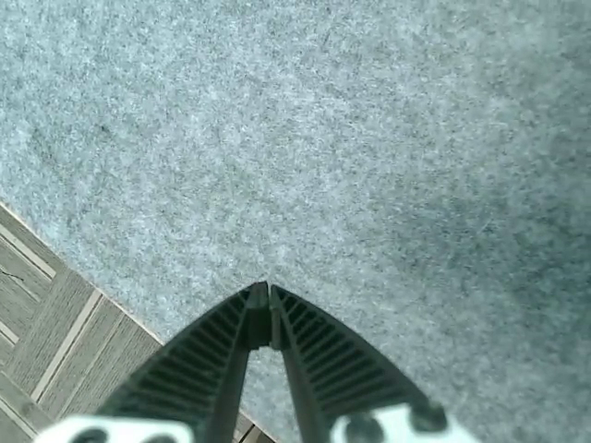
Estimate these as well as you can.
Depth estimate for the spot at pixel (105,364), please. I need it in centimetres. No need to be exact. Roughly 103 centimetres.
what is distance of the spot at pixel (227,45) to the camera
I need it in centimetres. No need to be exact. It's roughly 20 centimetres from the lens.
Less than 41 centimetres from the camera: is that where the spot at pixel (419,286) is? Yep.
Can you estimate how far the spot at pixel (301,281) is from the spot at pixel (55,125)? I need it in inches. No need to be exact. Roughly 6 inches.
